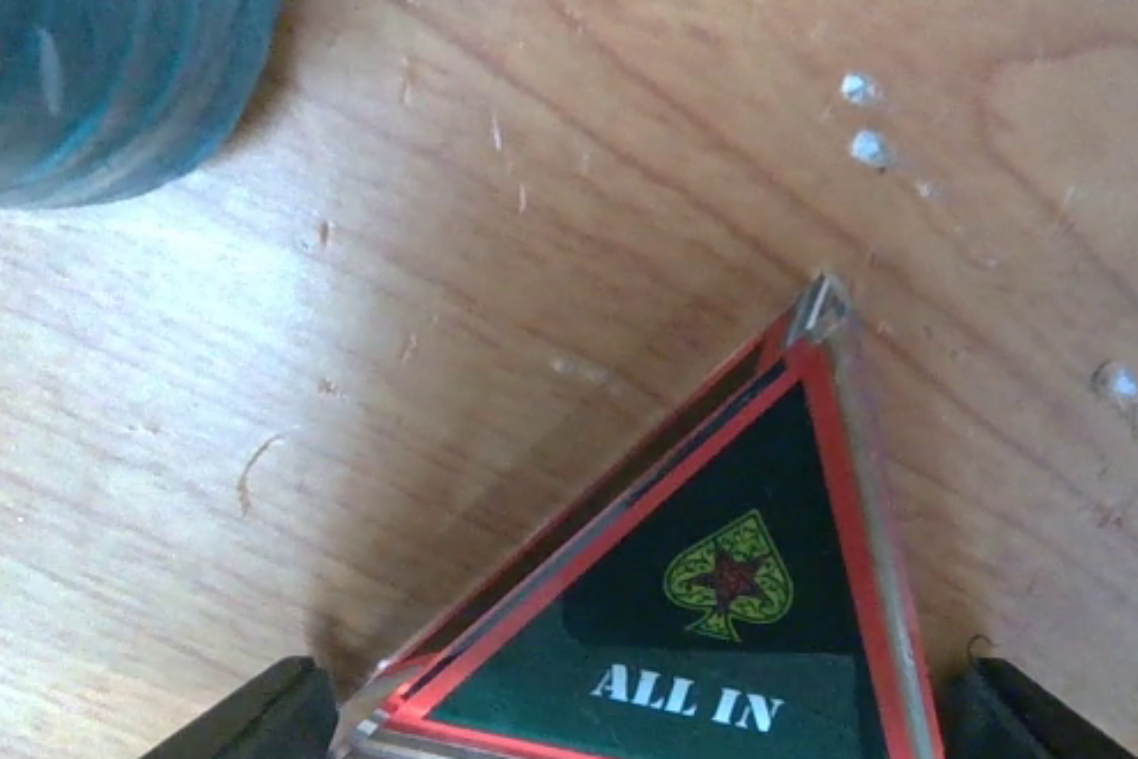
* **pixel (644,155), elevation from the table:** 0.0 in
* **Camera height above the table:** 3.0 in
